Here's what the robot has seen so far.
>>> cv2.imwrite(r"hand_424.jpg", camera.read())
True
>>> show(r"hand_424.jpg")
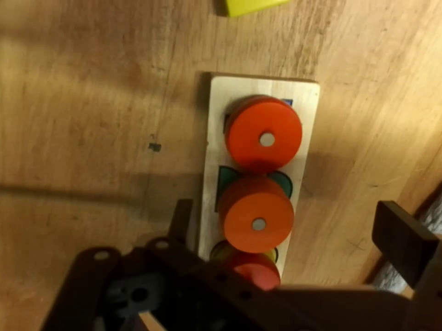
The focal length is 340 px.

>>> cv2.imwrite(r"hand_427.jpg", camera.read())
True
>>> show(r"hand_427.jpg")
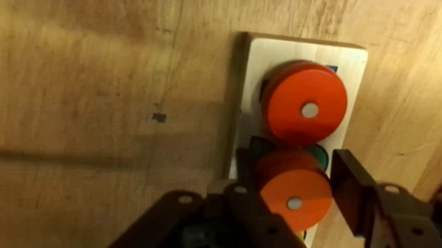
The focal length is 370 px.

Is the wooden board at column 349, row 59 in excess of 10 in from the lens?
no
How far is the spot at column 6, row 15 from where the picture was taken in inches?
6 in
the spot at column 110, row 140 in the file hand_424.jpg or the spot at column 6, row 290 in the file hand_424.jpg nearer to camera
the spot at column 110, row 140 in the file hand_424.jpg
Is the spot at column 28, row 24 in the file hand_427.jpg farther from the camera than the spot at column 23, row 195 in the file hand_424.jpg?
no
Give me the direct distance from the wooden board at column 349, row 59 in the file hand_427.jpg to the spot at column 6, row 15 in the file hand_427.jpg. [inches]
6 in
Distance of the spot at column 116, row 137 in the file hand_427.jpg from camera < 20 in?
yes
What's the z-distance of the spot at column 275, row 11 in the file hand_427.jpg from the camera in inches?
6 in
